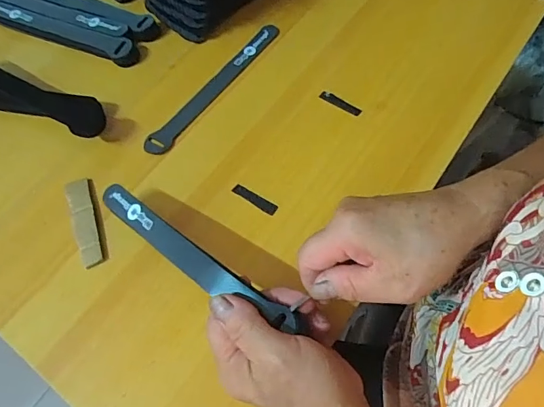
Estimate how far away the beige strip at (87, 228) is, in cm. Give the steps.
Opposite edges: (76, 180), (94, 266)
Physical size ≈ 7.6 cm
Size in the image = √((94 − 76)² + (266 − 180)²) = 88 px
Focal length ≈ 420 px
Depth = focal length × physical size / size in the image = 420 × 7.6 / 88 = 36.3 cm
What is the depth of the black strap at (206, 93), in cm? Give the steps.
Opposite edges: (148, 153), (278, 29)
Physical size ≈ 18.1 cm
Size in the image = √((278 − 148)² + (153 − 29)²) = 180 px
Depth = focal length × physical size / size in the image = 420 × 18.1 / 180 = 42.2 cm
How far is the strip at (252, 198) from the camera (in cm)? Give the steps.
Opposite edges: (233, 187), (276, 211)
Physical size ≈ 4.3 cm
Size in the image = √((276 − 233)² + (211 − 187)²) = 49 px
Depth = focal length × physical size / size in the image = 420 × 4.3 / 49 = 36.9 cm
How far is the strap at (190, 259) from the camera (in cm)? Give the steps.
Opposite edges: (103, 194), (294, 334)
Physical size ≈ 17.0 cm
Size in the image = √((294 − 103)² + (334 − 194)²) = 237 px
Depth = focal length × physical size / size in the image = 420 × 17.0 / 237 = 30.1 cm
